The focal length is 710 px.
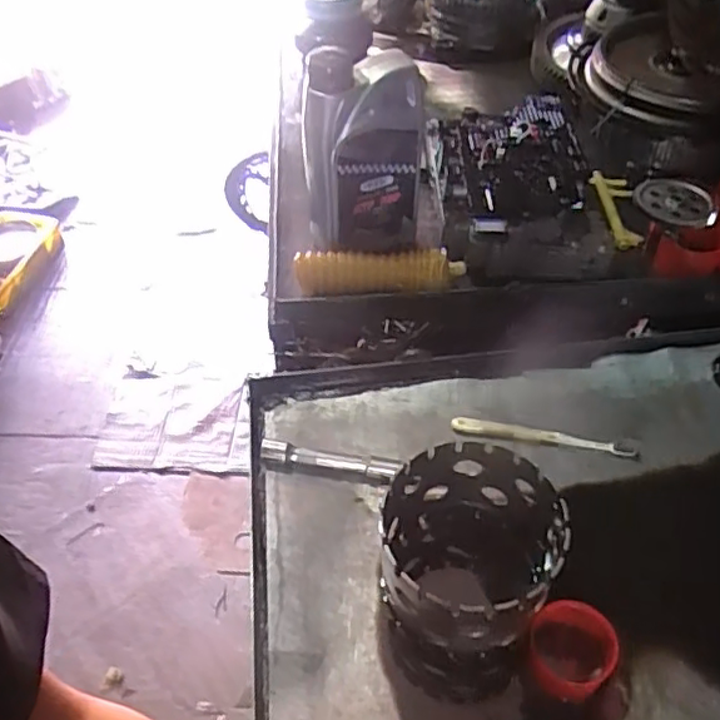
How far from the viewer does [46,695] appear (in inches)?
14.60

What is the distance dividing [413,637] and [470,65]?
1024 mm

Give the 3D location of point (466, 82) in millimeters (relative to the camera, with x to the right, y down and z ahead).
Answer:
(179, -465, 1198)

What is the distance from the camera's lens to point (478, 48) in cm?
124.9

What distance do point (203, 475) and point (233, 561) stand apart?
10.20 inches

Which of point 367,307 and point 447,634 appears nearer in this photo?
point 447,634

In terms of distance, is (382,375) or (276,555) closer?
(276,555)

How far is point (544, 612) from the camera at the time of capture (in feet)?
1.878

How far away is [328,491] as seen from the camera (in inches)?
27.22

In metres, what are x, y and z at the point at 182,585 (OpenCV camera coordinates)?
(-0.377, 0.479, 1.503)

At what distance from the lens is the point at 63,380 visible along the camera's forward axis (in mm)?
1992

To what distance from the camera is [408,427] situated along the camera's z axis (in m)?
0.741

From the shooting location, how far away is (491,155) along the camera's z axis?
80.2 cm

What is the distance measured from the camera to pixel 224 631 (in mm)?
1430

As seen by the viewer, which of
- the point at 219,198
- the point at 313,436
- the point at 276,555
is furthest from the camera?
the point at 219,198

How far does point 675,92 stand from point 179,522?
130.6 centimetres

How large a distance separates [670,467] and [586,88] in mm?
498

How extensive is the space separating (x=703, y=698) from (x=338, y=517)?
0.336 meters

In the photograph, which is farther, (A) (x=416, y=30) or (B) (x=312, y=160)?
(A) (x=416, y=30)

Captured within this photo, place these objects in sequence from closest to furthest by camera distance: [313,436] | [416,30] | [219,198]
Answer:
[313,436], [416,30], [219,198]

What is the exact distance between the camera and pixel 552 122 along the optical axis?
0.875m

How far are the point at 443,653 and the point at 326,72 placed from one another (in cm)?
55.0

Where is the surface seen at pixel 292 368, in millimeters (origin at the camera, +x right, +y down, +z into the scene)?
(-73, 10, 770)
